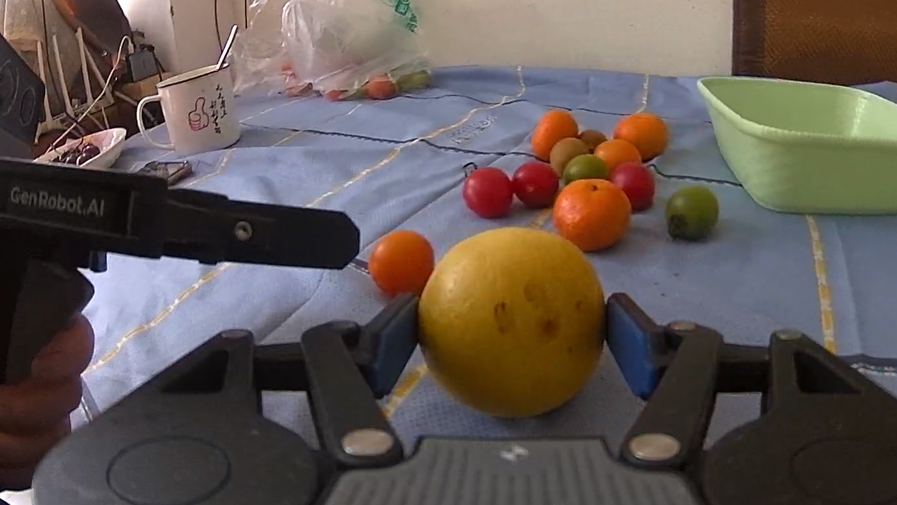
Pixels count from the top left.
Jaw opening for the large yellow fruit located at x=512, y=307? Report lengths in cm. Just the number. 4.8
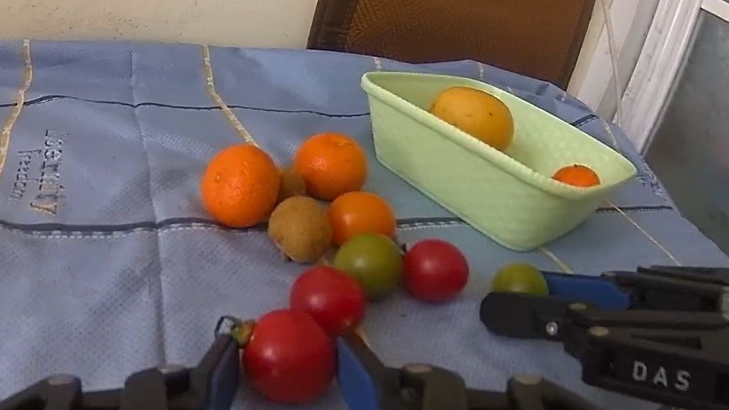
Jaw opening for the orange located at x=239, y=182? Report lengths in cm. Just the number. 3.6
